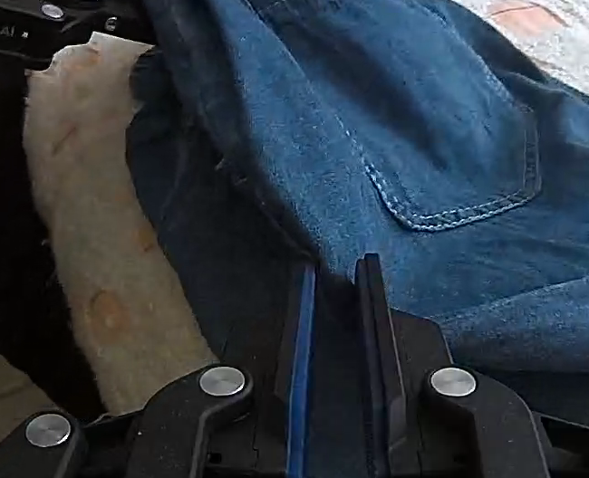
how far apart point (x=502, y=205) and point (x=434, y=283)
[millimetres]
Roughly 37 mm.
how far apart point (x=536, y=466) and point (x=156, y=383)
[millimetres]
Roughly 148 mm.
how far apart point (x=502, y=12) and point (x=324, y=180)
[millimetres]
Roughly 253 mm.
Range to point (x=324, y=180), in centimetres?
Roughly 14.0 cm.
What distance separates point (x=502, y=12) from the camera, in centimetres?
Roughly 31.8 cm.
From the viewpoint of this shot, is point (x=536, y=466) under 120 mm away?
Yes.
